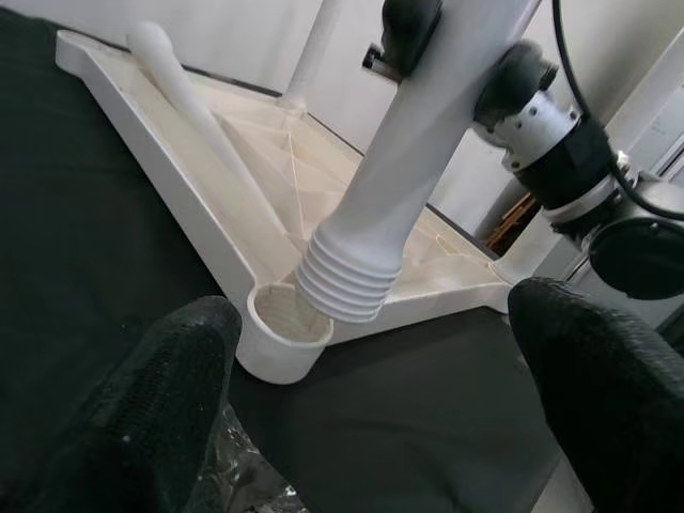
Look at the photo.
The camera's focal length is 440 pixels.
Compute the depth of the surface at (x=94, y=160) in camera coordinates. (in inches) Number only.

13

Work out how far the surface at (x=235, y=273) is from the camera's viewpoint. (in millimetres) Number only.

264

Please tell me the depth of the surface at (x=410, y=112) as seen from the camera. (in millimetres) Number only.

200

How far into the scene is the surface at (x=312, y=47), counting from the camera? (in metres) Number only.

0.63

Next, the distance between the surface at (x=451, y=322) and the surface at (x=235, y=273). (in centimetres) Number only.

24

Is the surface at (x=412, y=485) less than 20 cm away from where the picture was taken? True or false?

False

